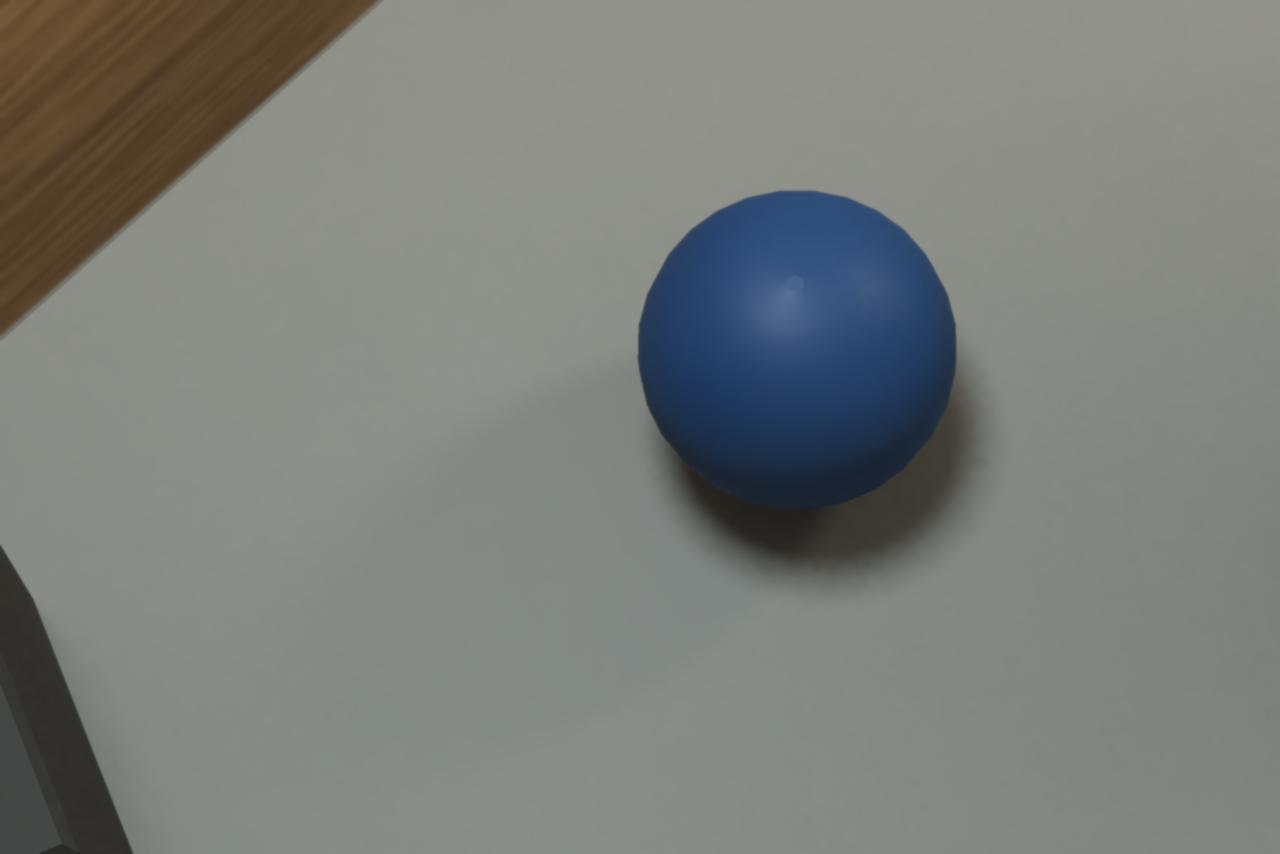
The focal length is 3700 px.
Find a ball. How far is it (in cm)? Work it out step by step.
Pixel: (797, 349)
Edges: (797, 190), (797, 508)
Span in the image = 508 − 190 = 318 px
Actual span ≈ 6.5 cm
Depth = focal length × actual span ÷ span in the image = 3700 × 6.5 ÷ 318 = 75.6 cm
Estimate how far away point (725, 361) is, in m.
0.745
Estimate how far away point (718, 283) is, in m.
0.748
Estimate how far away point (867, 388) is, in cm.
74.5
